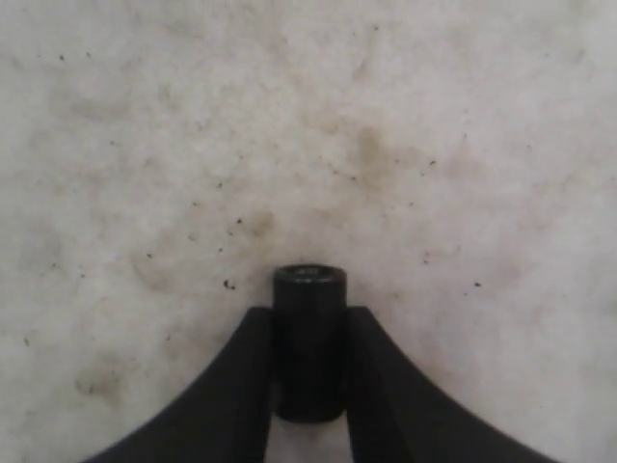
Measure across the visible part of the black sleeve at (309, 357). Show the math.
Actual size ≈ 3.5 cm
Edges: (309, 264), (309, 422)
Size in the image = 422 - 264 = 158 px
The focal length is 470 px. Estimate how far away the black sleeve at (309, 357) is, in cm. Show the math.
Depth = focal length × actual size / size in the image = 470 × 3.5 / 158 = 10.4 cm
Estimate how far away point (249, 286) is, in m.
0.119
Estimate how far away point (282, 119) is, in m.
0.116
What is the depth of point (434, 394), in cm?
7.8
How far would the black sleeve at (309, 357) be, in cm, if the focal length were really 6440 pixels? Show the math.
Depth = focal length × actual size / size in the image = 6440 × 3.5 / 158 = 142.7 cm
